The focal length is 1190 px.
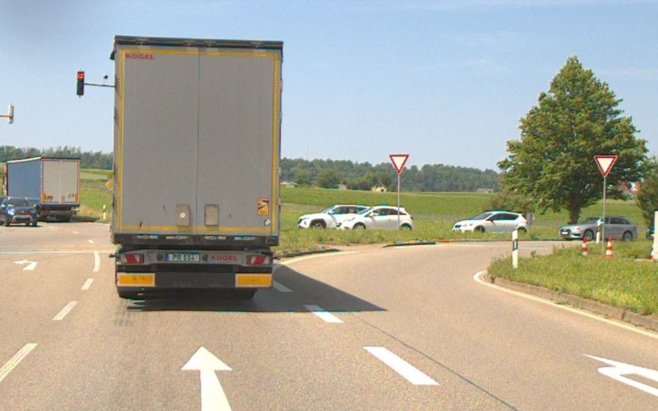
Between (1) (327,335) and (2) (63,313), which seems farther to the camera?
(2) (63,313)

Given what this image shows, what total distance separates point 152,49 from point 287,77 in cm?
204

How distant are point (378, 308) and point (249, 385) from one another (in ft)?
28.9

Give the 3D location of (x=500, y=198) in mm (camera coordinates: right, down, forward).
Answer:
(10451, -424, 73813)

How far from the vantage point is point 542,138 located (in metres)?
78.0

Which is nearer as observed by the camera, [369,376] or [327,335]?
[369,376]

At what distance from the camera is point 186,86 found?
17.5 m

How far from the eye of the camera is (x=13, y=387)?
1012 cm

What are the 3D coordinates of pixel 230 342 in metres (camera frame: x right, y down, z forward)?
(-1.16, 1.54, 14.02)

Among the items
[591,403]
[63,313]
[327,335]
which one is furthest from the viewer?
[63,313]

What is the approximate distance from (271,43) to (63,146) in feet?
197

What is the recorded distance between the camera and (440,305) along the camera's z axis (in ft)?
65.8

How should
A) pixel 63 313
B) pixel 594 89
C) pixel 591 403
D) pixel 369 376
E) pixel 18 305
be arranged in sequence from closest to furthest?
pixel 591 403
pixel 369 376
pixel 63 313
pixel 18 305
pixel 594 89

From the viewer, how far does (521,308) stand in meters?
20.0

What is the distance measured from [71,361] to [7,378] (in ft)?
4.66

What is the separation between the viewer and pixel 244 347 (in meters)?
13.3

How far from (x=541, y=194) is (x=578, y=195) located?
11.9 feet

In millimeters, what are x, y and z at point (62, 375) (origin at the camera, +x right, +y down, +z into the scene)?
(-2452, 1489, 10807)

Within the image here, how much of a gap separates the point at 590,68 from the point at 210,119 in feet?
207

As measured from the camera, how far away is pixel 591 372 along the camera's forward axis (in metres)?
12.0

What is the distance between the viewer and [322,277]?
90.8ft

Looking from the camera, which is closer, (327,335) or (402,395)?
(402,395)

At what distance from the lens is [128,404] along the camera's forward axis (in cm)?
940
